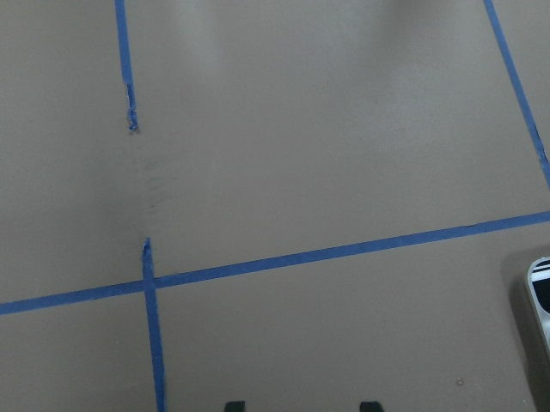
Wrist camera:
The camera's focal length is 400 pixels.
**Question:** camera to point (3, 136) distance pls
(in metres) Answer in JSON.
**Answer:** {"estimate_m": 0.384}

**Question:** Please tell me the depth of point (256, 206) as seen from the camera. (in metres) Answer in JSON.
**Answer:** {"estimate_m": 0.380}

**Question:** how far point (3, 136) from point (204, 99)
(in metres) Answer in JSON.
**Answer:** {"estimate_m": 0.196}

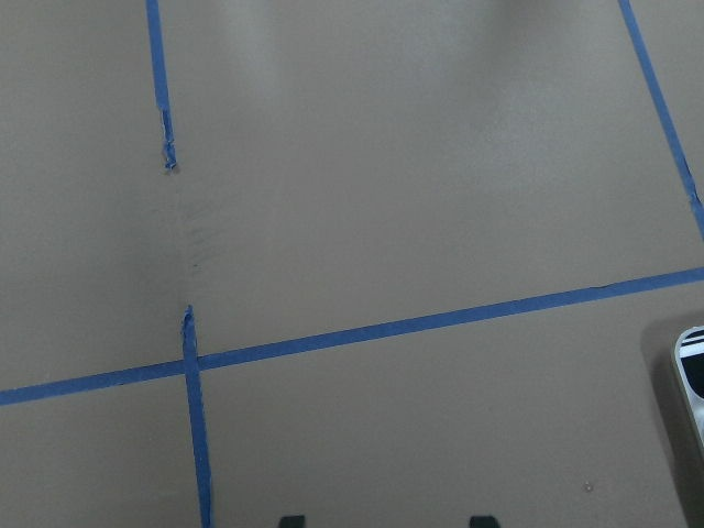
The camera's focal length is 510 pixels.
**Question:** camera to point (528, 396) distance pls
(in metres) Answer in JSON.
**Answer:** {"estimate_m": 0.366}

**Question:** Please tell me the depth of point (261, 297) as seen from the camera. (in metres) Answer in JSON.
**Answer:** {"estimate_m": 0.374}

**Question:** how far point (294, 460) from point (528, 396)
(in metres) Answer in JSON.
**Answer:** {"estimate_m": 0.171}

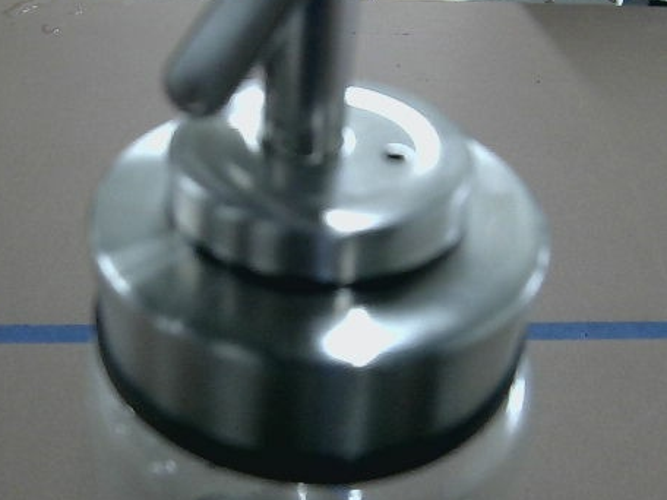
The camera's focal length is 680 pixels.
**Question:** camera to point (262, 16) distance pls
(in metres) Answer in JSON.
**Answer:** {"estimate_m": 0.063}

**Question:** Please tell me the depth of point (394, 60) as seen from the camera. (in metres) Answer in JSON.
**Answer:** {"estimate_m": 0.507}

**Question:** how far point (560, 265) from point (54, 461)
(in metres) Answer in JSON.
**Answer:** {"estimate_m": 0.242}

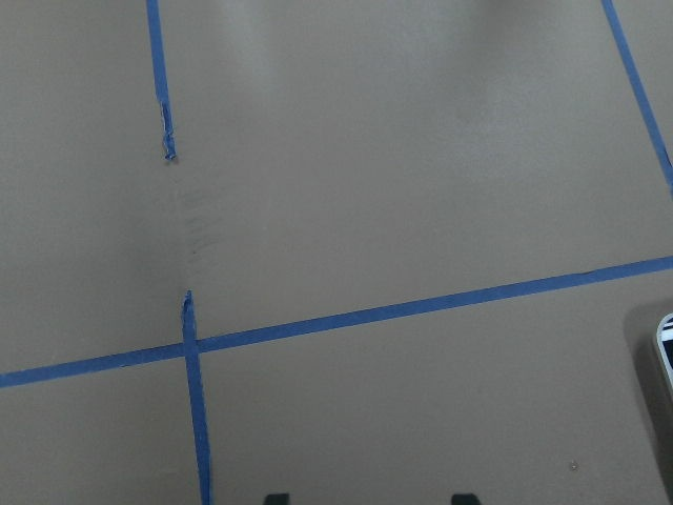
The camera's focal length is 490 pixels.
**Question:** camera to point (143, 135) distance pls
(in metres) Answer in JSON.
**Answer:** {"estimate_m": 0.395}

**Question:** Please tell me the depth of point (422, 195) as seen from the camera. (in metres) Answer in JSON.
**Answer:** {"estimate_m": 0.392}

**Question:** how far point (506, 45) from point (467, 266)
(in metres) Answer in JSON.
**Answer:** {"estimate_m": 0.201}

